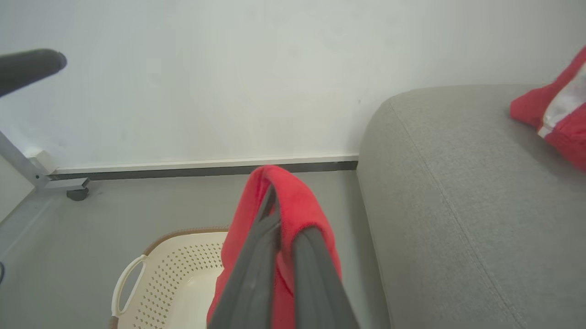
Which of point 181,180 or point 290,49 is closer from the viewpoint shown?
point 290,49

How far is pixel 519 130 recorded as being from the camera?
0.970 ft

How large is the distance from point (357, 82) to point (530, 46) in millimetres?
405

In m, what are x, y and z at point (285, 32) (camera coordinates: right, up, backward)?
(-0.016, 0.296, -0.504)

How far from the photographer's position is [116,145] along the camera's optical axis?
71.6 cm

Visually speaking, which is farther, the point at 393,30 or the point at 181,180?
the point at 181,180

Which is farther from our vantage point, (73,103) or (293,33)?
(73,103)

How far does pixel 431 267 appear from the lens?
9.97 inches

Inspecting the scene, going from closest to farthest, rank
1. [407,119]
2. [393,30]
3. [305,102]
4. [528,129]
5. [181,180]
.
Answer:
[528,129] < [407,119] < [393,30] < [305,102] < [181,180]

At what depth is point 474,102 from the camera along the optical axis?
1.203 feet

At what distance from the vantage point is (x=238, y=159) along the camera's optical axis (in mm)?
745

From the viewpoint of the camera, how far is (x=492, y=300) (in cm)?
19.3

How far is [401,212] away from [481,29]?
0.481m

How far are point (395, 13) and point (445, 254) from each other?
19.11 inches

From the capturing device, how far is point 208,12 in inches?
19.02

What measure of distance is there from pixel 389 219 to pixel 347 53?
1.276 feet

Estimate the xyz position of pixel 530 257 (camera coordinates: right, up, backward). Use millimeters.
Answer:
(217, -86, -194)

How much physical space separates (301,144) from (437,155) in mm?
425

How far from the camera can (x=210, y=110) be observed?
2.075ft

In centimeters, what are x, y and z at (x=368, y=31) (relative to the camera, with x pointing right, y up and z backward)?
(17.0, 29.6, -49.8)

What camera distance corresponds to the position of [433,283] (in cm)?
24.5

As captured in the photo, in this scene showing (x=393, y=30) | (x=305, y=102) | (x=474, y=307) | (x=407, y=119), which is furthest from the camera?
(x=305, y=102)

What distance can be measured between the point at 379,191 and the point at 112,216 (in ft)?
2.560
